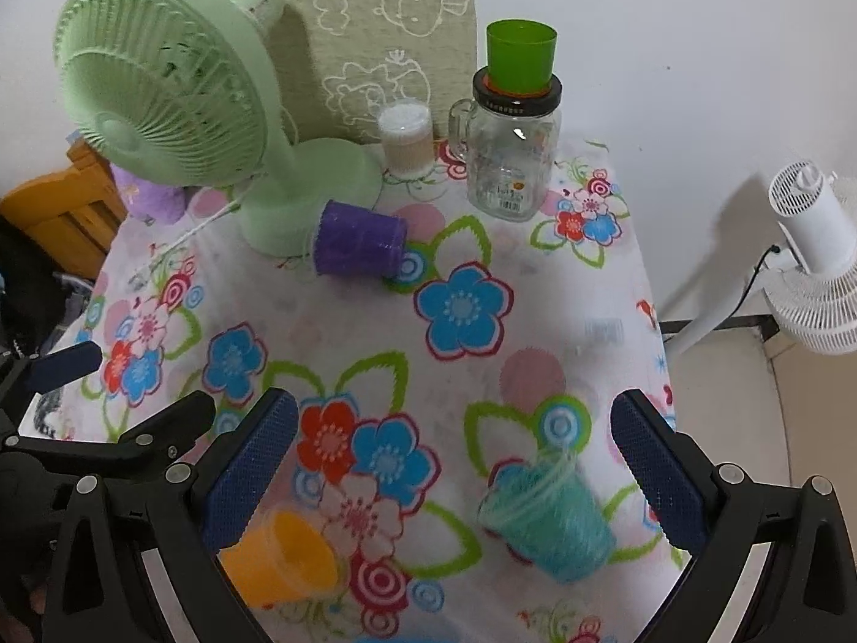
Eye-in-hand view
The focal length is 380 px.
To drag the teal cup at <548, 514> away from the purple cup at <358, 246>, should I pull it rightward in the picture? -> yes
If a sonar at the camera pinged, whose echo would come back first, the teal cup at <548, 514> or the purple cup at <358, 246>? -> the teal cup
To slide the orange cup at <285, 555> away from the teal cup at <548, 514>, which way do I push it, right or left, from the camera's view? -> left
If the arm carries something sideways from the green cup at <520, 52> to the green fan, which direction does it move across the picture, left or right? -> left
